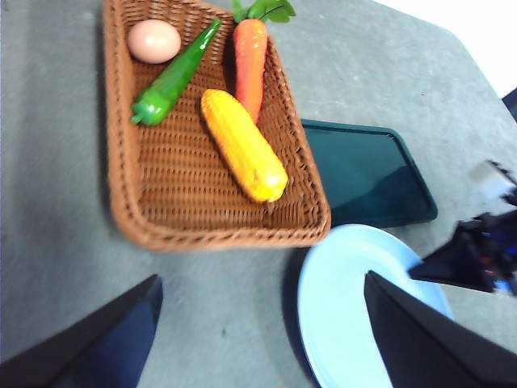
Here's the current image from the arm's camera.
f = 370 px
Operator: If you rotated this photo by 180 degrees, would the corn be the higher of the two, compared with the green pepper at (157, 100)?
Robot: yes
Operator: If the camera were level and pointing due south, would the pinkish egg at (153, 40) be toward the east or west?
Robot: east
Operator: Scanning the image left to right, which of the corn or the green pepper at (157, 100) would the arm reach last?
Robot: the corn
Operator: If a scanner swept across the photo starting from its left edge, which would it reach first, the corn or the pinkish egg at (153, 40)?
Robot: the pinkish egg
